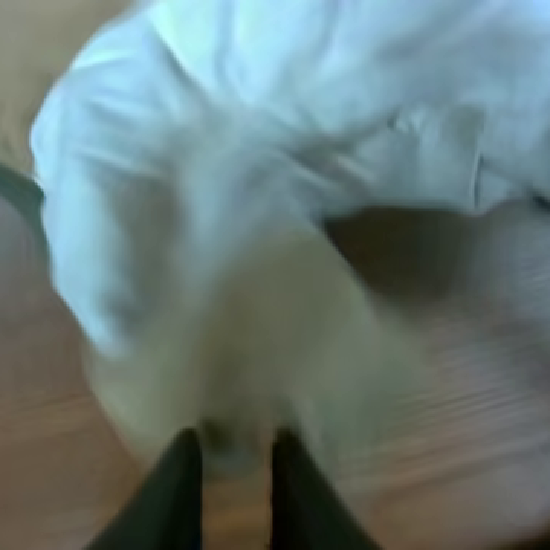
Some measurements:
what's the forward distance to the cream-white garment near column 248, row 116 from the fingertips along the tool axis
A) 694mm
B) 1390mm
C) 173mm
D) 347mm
C
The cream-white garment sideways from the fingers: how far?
3mm right
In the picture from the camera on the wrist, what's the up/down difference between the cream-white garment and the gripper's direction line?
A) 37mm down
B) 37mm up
B
